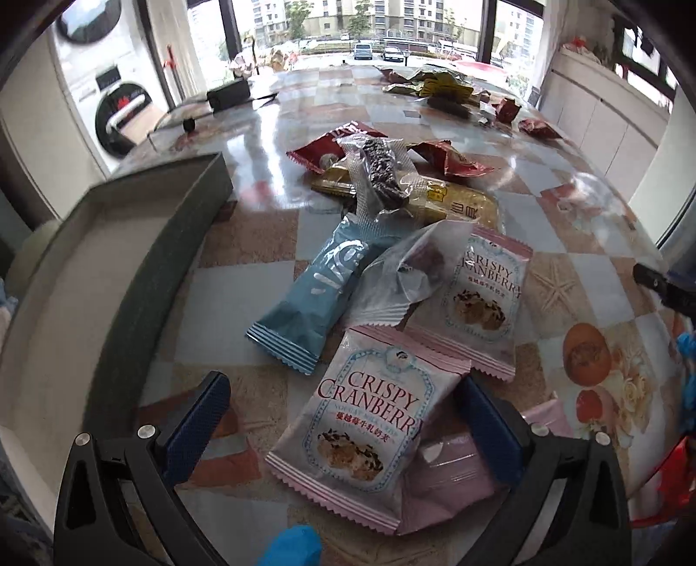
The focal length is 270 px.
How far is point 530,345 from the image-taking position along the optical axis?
11.5cm

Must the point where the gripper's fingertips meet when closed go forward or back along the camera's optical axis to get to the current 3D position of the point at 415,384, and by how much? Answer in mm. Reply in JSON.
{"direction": "back", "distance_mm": 39}

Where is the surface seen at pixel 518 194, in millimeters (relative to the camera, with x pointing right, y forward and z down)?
(148, 176, -86)

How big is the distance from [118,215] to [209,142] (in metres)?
0.14

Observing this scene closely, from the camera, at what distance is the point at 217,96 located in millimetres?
302

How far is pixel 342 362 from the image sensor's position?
0.10 m

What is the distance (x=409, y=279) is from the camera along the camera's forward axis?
117 millimetres

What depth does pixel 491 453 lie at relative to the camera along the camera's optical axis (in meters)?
0.07

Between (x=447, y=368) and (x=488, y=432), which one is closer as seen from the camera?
(x=488, y=432)

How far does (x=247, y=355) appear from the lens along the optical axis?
0.398 feet

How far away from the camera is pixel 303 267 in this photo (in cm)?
14.6

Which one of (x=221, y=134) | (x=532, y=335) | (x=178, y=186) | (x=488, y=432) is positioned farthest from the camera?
(x=221, y=134)

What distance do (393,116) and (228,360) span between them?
296mm

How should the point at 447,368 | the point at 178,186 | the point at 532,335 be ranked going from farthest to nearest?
the point at 178,186 → the point at 532,335 → the point at 447,368

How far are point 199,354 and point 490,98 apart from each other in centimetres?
56.5

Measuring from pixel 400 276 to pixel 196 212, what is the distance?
0.13 m

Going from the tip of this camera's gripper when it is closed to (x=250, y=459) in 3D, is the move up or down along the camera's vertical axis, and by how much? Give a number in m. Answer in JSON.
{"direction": "down", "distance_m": 0.035}

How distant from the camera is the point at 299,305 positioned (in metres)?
0.12

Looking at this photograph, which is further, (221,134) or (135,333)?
(221,134)

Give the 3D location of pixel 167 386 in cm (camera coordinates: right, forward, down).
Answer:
(-9.1, 11.3, 4.6)

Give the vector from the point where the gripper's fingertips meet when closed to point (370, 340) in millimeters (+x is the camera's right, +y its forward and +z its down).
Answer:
(12, -23, -17)

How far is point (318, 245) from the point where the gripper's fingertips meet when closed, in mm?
70

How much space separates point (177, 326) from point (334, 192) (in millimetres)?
130

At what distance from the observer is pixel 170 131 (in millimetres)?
311

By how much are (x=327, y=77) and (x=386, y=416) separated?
53.3 cm

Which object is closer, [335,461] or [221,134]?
[335,461]

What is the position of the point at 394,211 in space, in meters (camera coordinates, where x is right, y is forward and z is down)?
(0.028, 0.136, -0.046)
